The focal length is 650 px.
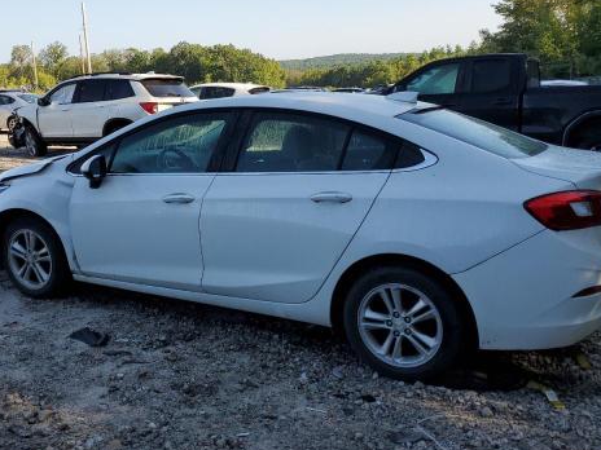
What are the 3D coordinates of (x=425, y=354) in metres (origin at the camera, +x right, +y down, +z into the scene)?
(0.67, 0.70, 3.52)

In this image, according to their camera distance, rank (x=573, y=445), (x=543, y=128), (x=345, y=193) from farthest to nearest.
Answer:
1. (x=543, y=128)
2. (x=345, y=193)
3. (x=573, y=445)

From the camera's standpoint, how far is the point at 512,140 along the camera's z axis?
4079 mm

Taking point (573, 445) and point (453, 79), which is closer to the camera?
point (573, 445)

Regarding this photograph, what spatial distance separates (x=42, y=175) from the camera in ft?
16.0

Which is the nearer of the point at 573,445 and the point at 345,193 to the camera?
the point at 573,445

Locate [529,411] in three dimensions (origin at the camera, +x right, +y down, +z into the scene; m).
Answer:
(1.14, 0.93, 3.33)

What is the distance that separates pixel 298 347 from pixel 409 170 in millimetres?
1370

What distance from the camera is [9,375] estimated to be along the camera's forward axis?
3.67 m

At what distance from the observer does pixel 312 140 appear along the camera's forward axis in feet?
12.6

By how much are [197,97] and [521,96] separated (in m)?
9.00

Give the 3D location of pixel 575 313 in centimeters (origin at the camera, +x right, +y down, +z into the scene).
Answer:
(134, 43, 327)

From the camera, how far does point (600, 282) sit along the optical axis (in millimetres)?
3304

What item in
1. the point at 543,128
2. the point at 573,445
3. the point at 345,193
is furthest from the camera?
the point at 543,128

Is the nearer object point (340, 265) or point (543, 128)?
point (340, 265)

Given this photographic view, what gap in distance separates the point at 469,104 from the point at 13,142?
11.4m

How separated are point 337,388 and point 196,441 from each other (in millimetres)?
884

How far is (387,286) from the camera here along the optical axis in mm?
3515

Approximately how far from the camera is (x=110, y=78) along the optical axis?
539 inches

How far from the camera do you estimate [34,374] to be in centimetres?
369

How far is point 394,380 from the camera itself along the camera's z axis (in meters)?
3.62

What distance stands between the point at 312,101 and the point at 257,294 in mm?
1231

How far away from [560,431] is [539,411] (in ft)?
0.62
